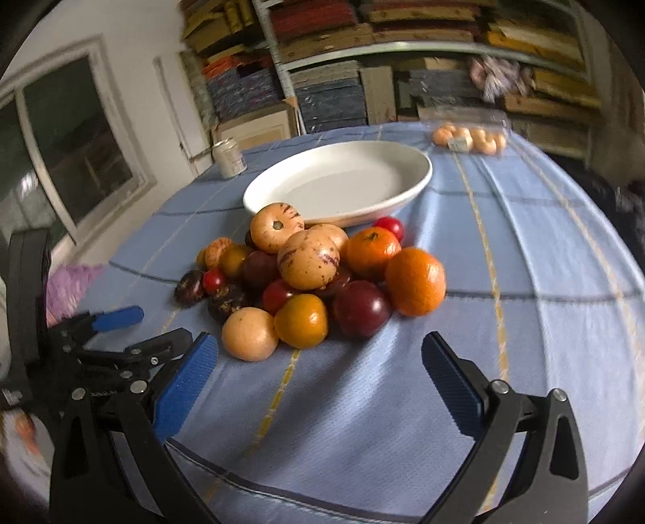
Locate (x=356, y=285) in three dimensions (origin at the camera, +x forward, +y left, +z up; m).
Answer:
(0.165, -0.025, -0.013)

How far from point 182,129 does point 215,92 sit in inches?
15.19

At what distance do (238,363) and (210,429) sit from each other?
60 millimetres

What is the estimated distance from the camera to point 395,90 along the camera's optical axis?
110.9 centimetres

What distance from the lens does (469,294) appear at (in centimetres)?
17.1

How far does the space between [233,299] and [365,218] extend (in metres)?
0.14

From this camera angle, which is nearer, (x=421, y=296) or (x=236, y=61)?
(x=421, y=296)

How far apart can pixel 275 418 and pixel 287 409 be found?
0.035 feet

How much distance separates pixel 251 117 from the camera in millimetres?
1319

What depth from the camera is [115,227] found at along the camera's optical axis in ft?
3.20

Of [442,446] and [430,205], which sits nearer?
[442,446]

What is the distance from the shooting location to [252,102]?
1.35m

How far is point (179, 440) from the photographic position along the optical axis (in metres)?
0.13

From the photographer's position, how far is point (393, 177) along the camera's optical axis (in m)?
0.33

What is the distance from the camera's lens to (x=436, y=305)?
15.0 cm

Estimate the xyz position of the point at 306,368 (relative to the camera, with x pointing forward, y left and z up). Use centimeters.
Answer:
(16.4, 0.9, -7.3)

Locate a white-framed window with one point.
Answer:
(77, 153)
